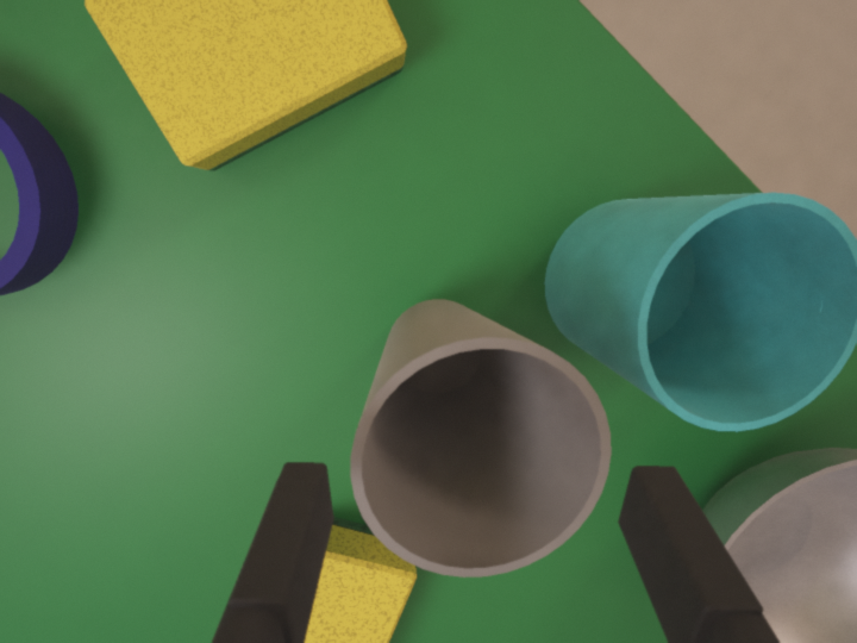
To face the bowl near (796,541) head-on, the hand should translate 8.3 inches to the right and 6.4 inches down.
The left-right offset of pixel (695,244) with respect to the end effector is 4.6 inches to the right.
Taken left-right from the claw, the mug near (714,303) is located 4.9 inches to the right.
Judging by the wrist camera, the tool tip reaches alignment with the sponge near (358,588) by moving down.
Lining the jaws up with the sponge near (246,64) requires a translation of 3.2 inches to the left and 3.6 inches up.
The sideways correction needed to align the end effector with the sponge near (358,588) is 1.8 inches to the left.
